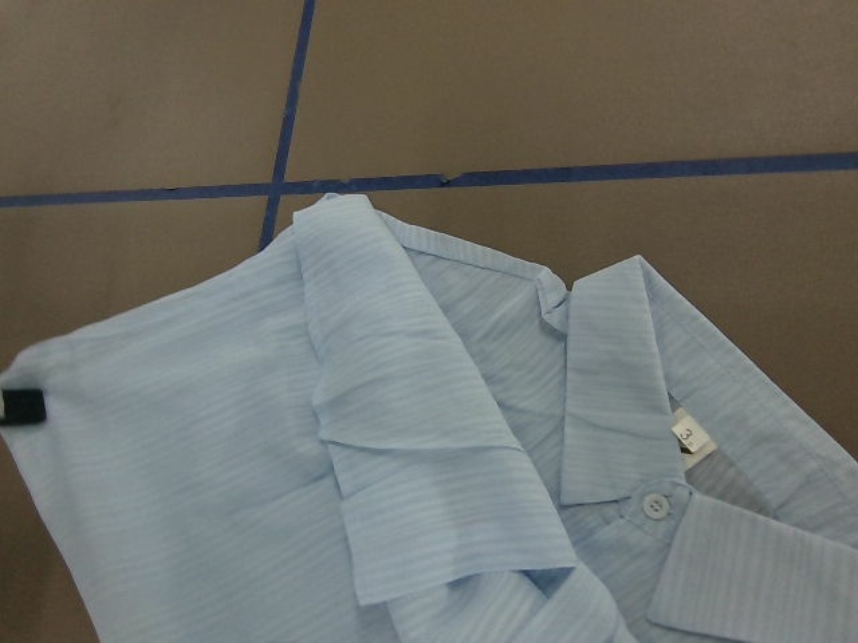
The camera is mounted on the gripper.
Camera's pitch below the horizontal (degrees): 65 degrees
